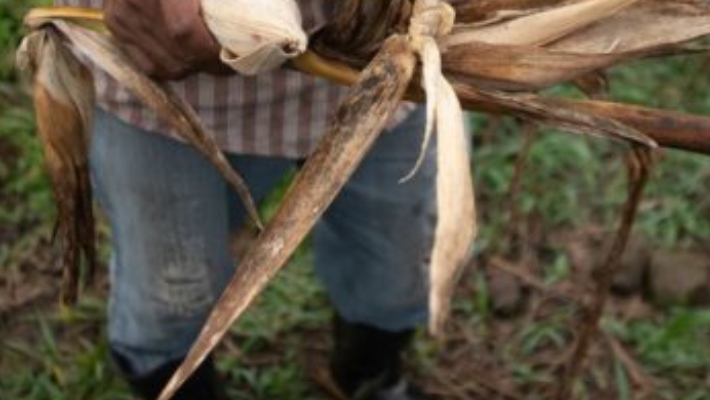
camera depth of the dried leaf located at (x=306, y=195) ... 4.2 ft
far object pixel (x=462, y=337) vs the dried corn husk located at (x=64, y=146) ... pixel (x=462, y=337)
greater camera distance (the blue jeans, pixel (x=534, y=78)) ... the blue jeans
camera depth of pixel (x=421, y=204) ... 5.6 ft
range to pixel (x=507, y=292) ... 7.1 ft
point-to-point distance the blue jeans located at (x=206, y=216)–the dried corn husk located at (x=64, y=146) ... 0.6 ft
